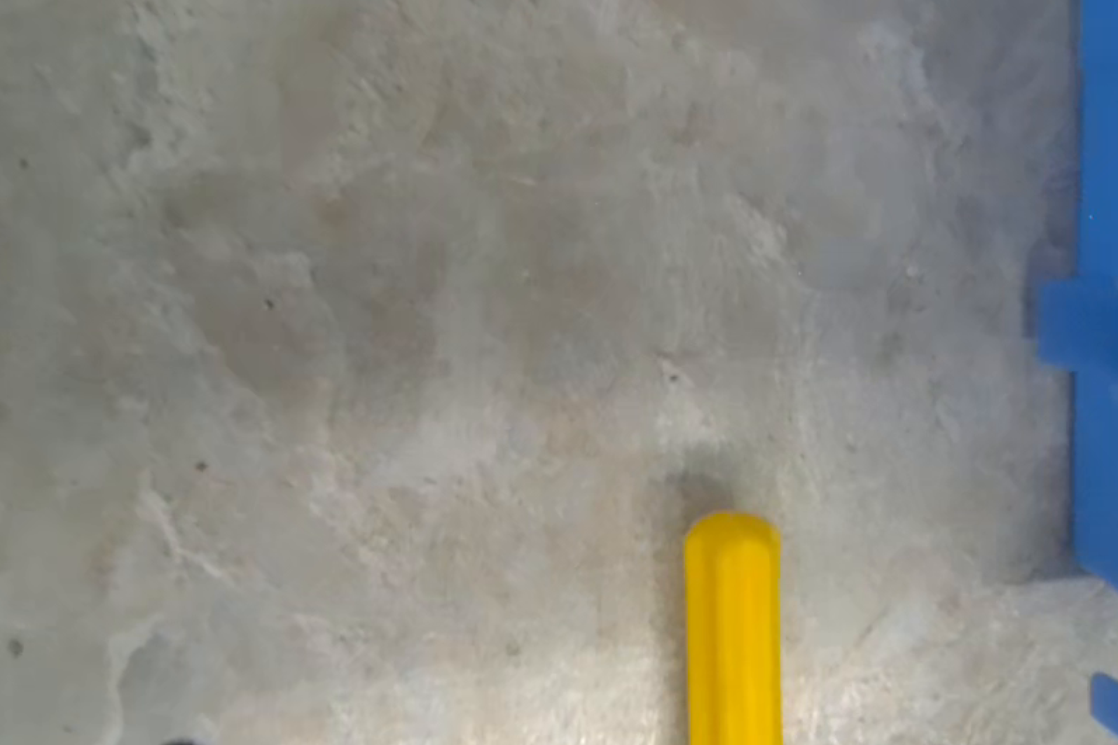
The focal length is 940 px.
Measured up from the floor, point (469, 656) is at 0.000 metres.
